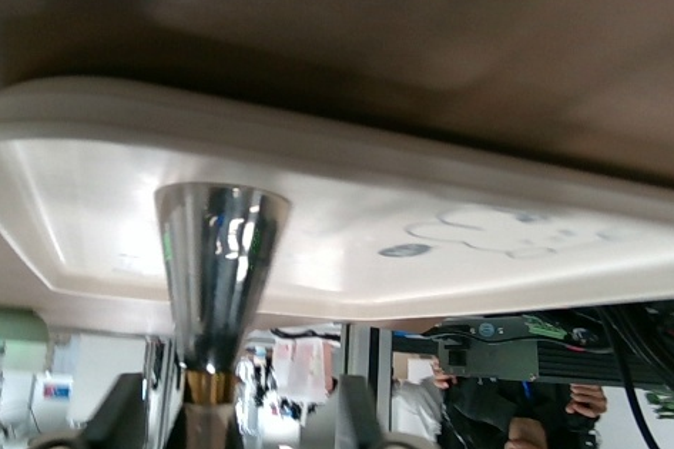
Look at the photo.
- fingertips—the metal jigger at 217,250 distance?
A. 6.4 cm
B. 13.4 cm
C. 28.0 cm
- A. 6.4 cm
